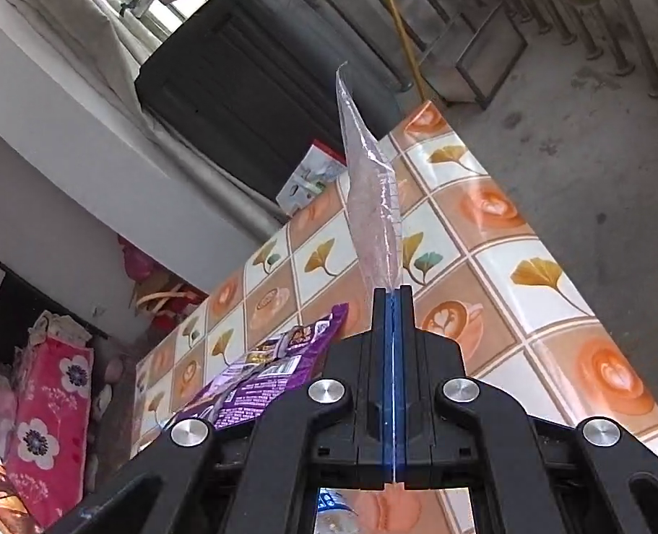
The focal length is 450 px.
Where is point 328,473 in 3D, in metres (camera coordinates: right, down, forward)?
(-0.001, 0.039, 0.077)

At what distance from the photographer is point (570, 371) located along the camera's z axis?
0.24 meters

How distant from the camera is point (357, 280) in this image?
443mm

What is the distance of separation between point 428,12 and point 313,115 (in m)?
0.79

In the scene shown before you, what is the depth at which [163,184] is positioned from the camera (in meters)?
1.21

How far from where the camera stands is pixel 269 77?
1083 millimetres

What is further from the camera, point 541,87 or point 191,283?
point 191,283

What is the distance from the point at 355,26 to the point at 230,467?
1755 millimetres

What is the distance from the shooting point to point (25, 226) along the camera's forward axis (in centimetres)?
194.1

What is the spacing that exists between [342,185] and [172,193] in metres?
0.81

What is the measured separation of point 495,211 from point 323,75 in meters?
0.87

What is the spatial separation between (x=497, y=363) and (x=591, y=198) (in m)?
0.68

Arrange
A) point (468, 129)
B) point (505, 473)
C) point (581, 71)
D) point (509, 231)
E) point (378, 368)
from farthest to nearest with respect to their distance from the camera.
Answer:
point (468, 129)
point (581, 71)
point (509, 231)
point (378, 368)
point (505, 473)

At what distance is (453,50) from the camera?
1294 mm

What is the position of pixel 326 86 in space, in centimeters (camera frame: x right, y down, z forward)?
(-1.5, -47.9, 111.2)

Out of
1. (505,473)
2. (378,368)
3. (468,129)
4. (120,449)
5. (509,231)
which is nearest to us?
(505,473)

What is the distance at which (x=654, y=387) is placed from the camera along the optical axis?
0.52 m

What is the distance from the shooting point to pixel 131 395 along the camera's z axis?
2208 mm

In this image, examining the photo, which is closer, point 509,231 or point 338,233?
point 509,231

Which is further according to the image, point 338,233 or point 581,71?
point 581,71

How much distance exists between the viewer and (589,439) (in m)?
0.06

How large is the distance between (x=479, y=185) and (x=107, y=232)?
203.3 cm

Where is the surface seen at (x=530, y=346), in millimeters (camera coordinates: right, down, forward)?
(130, 56, 267)
